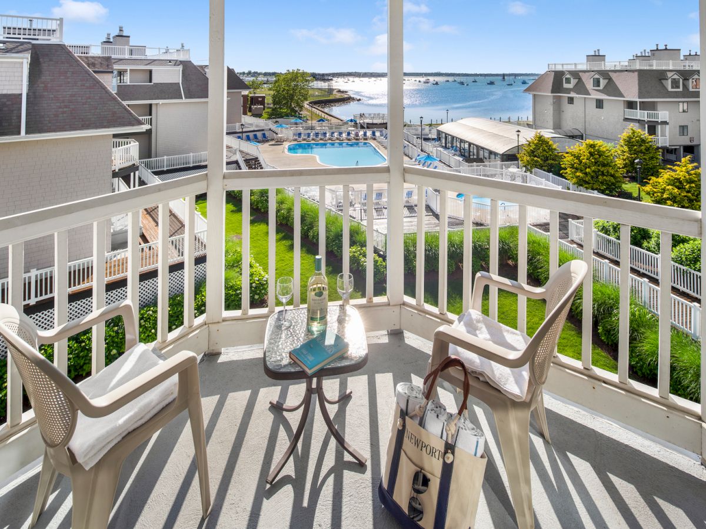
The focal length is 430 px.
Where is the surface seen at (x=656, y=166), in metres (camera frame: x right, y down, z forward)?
(1.21, -0.39, 1.71)

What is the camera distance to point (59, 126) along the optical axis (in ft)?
5.10

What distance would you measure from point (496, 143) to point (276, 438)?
168 cm

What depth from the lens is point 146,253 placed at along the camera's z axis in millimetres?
2412

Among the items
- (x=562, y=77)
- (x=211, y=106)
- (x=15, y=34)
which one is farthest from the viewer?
(x=211, y=106)

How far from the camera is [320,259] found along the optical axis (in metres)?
1.96

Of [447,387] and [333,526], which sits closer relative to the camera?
[333,526]

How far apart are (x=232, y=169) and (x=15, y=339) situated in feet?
5.43

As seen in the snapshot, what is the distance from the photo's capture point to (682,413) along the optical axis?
71.4 inches

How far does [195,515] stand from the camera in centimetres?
152

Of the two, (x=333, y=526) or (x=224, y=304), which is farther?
(x=224, y=304)

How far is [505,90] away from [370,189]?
38.0 inches

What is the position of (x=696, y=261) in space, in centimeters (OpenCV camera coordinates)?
(142, -1, 178)

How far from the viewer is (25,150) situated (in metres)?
1.47

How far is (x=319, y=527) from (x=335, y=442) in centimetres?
43

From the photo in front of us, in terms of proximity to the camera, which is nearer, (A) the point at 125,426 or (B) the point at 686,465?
(A) the point at 125,426

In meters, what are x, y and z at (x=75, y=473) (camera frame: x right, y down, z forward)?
(-0.76, 0.57, 1.17)

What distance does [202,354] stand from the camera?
2611mm

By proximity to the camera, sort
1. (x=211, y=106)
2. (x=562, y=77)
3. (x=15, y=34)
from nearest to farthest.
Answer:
(x=15, y=34), (x=562, y=77), (x=211, y=106)

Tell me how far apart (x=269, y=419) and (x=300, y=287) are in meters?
1.18

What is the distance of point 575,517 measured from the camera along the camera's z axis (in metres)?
1.53

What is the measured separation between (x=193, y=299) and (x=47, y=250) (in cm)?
80

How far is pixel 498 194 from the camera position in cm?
223
